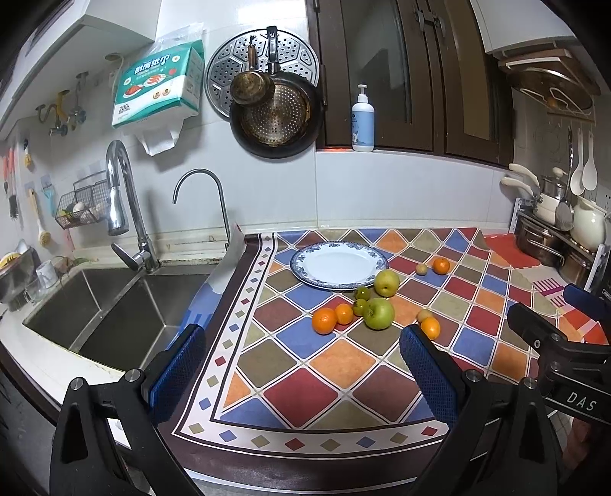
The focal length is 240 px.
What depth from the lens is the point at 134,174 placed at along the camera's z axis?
553mm

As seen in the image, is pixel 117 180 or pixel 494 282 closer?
pixel 117 180

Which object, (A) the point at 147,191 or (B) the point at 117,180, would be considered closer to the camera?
(B) the point at 117,180

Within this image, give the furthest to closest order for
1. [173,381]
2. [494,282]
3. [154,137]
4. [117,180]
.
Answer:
[154,137]
[494,282]
[117,180]
[173,381]

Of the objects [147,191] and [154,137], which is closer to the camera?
[154,137]

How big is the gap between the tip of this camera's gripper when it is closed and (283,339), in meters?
0.230

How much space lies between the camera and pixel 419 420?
0.200 meters

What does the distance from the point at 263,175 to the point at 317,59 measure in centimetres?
34.1

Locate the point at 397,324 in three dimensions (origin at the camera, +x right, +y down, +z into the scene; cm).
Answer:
(15.5, 10.7, 35.1)

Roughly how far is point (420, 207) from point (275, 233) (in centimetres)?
41.9

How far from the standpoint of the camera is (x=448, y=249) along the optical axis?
0.578 meters

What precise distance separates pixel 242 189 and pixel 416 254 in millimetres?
490

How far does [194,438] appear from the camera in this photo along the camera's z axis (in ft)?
0.619

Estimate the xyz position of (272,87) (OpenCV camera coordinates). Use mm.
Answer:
(-67, -383, 416)

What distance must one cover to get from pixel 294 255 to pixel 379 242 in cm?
23.5

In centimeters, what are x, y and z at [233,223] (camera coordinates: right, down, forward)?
(-19.6, -10.2, 63.7)

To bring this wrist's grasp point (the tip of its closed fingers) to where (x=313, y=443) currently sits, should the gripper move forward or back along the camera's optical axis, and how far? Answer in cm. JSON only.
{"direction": "forward", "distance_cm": 6.3}

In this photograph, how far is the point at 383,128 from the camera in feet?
1.865

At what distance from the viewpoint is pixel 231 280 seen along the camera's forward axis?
504 millimetres

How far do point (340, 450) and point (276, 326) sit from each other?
0.222 m

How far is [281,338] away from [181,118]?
53.9 centimetres

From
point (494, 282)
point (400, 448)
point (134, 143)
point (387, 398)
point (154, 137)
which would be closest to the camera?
point (400, 448)

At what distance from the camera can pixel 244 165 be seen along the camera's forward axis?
0.561 metres

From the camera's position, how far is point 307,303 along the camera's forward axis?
1.367 ft

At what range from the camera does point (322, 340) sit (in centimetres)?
33.8

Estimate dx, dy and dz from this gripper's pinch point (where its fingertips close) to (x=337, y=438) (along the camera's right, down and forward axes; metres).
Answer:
(0.037, 0.159, 0.067)

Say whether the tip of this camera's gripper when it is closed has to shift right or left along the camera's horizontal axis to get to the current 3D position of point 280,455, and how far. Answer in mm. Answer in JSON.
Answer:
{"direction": "left", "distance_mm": 23}
